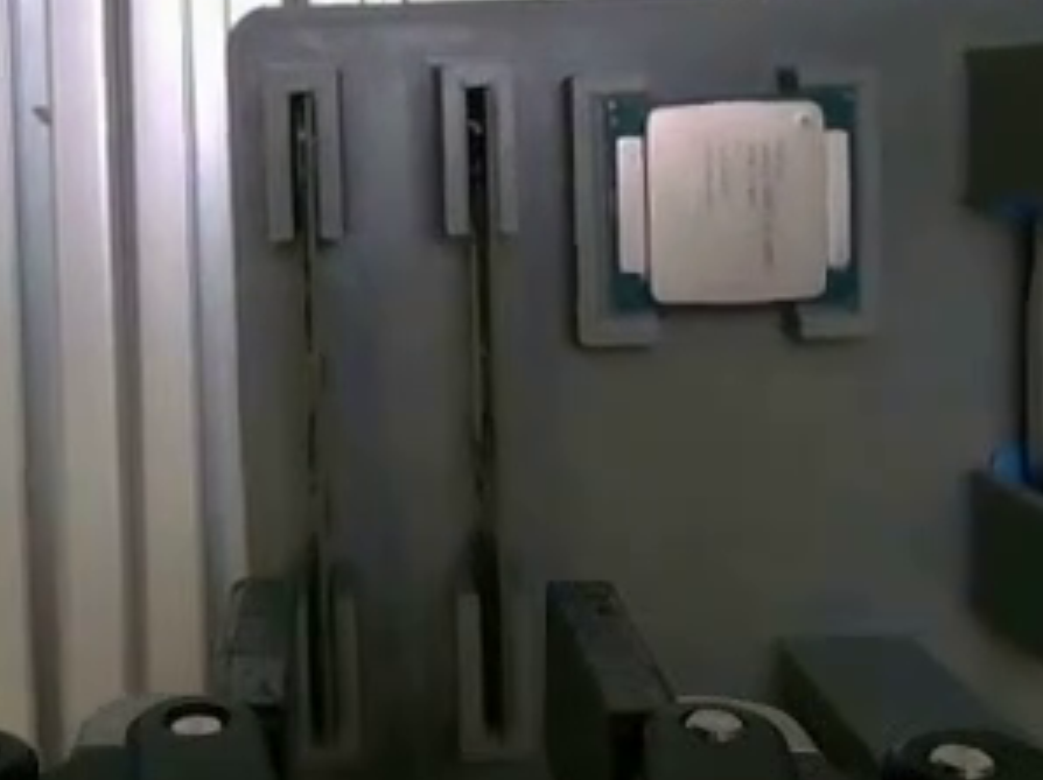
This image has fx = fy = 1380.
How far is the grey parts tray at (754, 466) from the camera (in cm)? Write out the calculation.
Real size: about 17.1 cm
Opposite edges: (247, 451), (1017, 426)
Size in pixels = sqrt((1017 - 247)^2 + (451 - 426)^2) = 770 px
Depth = focal length * real size / size in pixels = 1380 * 17.1 / 770 = 30.6 cm
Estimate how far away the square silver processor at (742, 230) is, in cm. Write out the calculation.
Real size: about 4.2 cm
Opposite edges: (742, 103), (742, 302)
Size in pixels = 302 - 103 = 199 px
Depth = focal length * real size / size in pixels = 1380 * 4.2 / 199 = 29.1 cm
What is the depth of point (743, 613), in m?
0.31
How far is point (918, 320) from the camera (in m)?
0.30
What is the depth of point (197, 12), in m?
0.31
